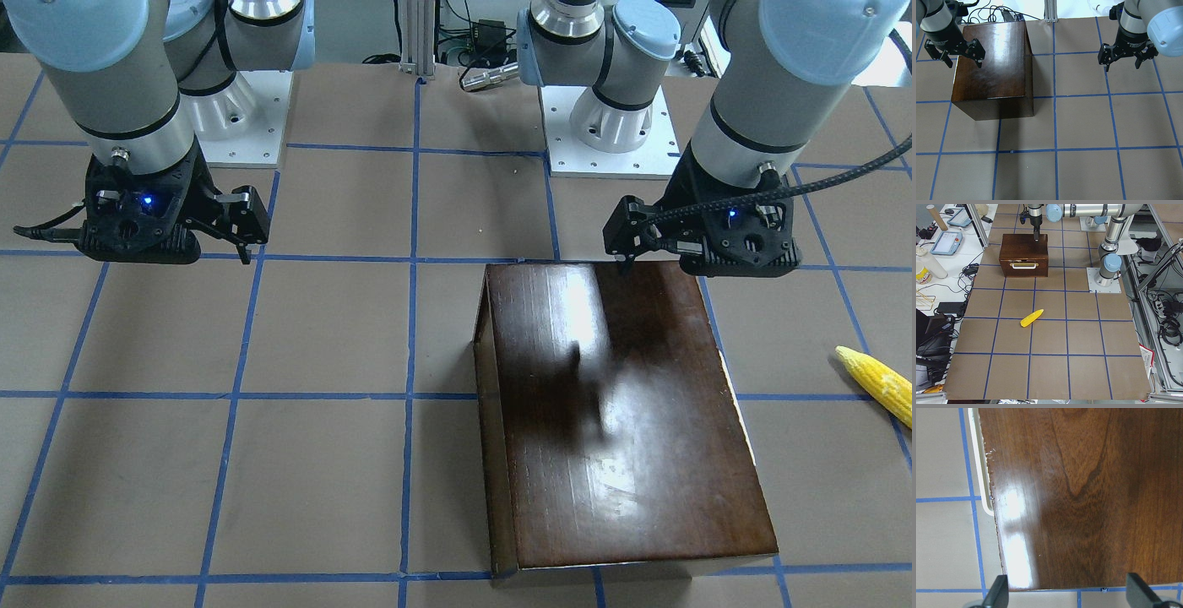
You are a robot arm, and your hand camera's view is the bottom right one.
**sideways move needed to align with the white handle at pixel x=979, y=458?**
0.116 m to the left

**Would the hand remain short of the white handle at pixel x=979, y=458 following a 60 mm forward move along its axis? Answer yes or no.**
Yes

